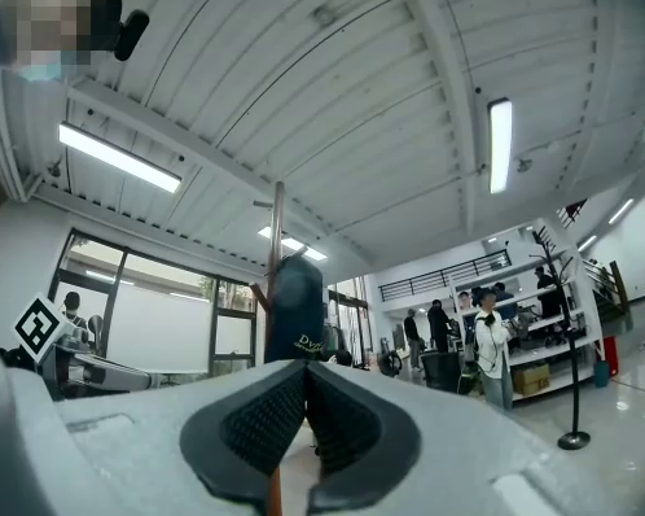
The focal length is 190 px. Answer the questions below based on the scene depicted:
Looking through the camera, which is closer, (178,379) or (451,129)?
(451,129)

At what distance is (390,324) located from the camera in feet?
22.232

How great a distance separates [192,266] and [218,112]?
2.616 meters

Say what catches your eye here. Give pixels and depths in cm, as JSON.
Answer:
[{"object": "cap", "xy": [294, 305], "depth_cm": 38.4}]

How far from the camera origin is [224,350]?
305.2cm

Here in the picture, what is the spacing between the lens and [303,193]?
2.195 m

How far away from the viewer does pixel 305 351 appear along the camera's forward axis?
1.204ft

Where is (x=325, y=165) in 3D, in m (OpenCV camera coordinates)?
(0.039, -0.926, 1.864)

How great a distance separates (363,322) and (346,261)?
11.373 feet

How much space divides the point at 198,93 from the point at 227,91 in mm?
227

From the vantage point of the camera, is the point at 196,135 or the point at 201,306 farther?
the point at 201,306

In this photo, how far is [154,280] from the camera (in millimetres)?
2481

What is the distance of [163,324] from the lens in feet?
7.870

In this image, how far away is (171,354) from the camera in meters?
2.344

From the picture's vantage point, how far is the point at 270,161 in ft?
5.741

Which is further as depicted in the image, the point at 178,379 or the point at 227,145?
the point at 178,379

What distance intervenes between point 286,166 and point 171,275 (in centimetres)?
261.8

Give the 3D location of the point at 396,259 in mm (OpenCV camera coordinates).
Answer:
(1428, 33, 3657)
